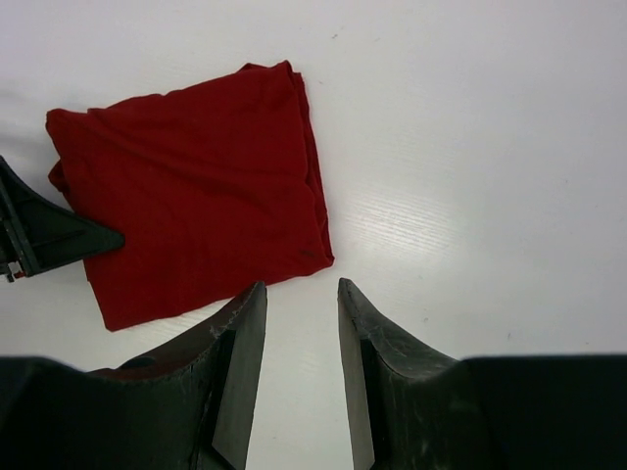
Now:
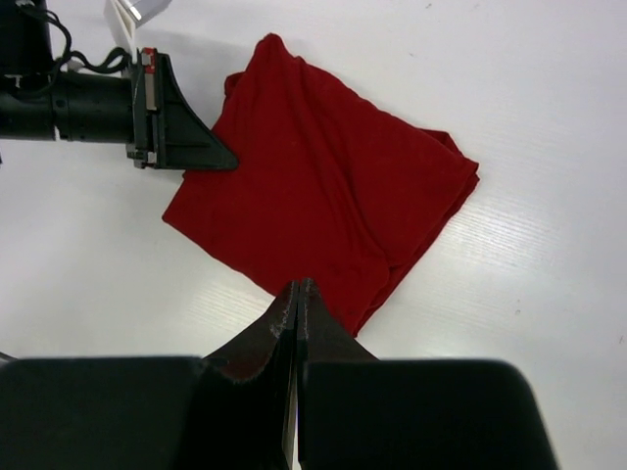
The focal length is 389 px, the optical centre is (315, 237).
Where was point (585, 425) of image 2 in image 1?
hidden
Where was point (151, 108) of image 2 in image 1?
moved
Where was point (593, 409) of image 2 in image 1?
hidden
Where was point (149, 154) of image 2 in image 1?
moved
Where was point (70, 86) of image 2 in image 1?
moved
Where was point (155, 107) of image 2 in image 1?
moved
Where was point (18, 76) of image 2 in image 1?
moved
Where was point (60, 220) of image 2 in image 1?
out of view
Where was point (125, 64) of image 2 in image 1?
moved
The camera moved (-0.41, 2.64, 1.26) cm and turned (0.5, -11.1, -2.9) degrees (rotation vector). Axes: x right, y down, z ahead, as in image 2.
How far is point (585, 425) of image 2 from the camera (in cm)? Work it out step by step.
In image 1: hidden, so can't triangulate
Estimated depth: about 35.4 cm
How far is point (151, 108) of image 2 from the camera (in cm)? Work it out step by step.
In image 1: it moved, so can't triangulate
Estimated depth: about 32.9 cm
